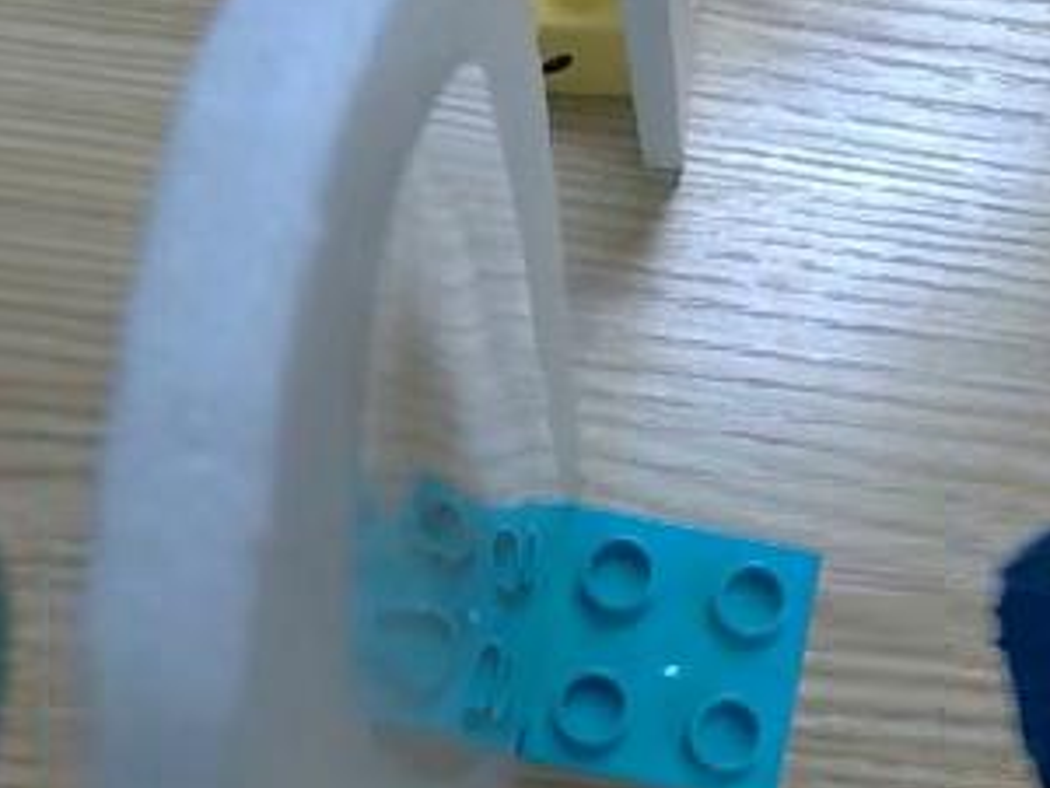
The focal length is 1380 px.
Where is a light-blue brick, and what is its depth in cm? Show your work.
Location: (645, 649)
Edge pixels: (549, 764), (600, 510)
Size in pixels = √((600 − 549)² + (764 − 510)²) = 259 px
True size ≈ 3.2 cm
Distance = focal length × true size / size in pixels = 1380 × 3.2 / 259 = 17.1 cm
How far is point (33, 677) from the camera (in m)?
0.192
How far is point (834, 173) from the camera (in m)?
0.204
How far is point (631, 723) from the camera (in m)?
0.167
